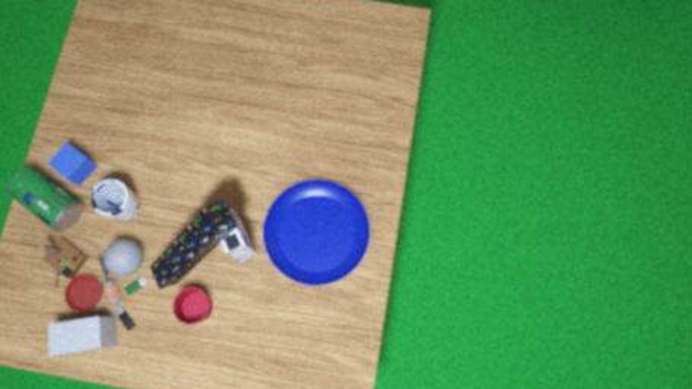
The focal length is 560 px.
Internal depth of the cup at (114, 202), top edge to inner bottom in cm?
8.3
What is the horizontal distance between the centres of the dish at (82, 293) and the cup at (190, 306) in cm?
20.4
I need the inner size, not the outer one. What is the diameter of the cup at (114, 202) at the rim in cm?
5.6
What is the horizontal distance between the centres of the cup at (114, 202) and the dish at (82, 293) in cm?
17.1
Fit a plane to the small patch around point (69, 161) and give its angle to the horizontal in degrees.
1
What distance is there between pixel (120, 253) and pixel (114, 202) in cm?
12.2
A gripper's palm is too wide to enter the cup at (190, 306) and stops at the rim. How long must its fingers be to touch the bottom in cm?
4.3
